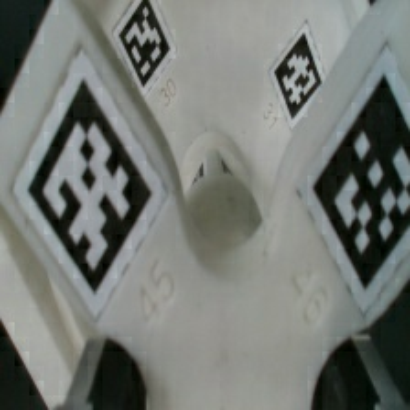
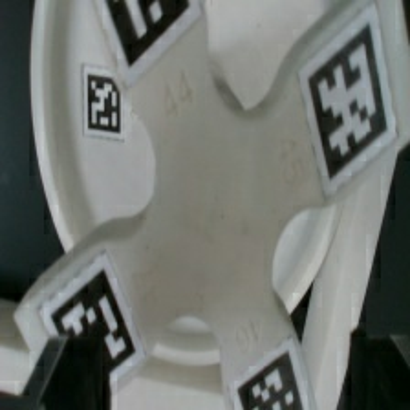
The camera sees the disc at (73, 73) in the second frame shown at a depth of 18.2 centimeters.
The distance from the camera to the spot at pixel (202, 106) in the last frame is 8.2 centimeters.
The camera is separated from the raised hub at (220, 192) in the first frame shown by 10.9 centimeters.
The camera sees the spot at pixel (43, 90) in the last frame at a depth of 17.4 centimeters.
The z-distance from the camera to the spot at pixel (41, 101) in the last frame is 17.5 centimeters.
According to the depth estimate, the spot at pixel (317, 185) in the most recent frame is 9.1 centimeters from the camera.
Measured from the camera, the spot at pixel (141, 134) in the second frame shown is 19.2 centimeters away.
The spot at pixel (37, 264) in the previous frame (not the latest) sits 17.2 centimeters from the camera.
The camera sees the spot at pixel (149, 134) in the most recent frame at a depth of 8.2 centimeters.
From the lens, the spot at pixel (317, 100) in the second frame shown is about 8.5 centimeters away.
